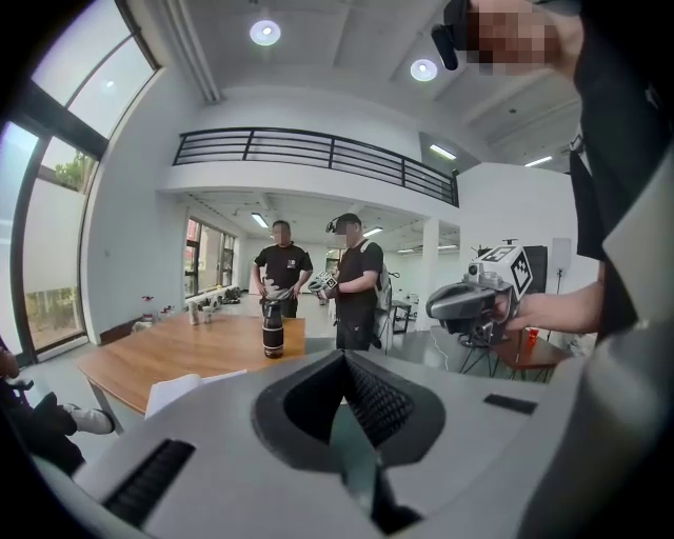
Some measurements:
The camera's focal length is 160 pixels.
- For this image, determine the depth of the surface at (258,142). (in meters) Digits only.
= 2.25
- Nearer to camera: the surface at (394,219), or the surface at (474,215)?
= surface at (474,215)
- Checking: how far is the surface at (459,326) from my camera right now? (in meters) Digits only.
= 0.23
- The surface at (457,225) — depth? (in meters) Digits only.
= 3.14
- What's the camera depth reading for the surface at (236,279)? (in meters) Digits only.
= 6.04
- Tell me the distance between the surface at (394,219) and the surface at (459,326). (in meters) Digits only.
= 4.21
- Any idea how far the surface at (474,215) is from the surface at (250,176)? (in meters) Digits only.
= 4.43
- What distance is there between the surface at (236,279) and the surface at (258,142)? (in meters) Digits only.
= 5.48
